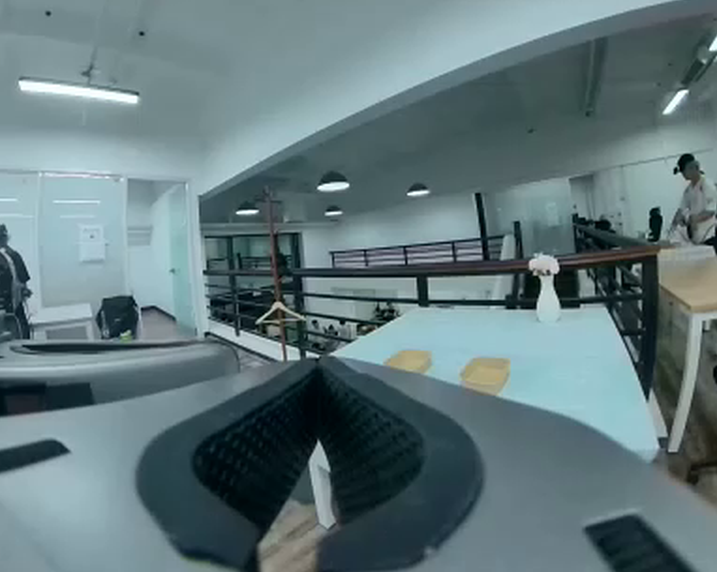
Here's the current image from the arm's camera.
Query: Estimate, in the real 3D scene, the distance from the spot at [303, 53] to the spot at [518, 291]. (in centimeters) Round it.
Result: 617
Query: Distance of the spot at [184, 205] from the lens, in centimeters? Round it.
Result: 363
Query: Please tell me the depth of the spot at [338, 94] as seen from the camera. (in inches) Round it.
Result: 74
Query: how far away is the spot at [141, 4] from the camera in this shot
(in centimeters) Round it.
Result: 133
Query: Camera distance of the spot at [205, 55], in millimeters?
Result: 2324
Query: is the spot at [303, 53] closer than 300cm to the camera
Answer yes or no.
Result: yes
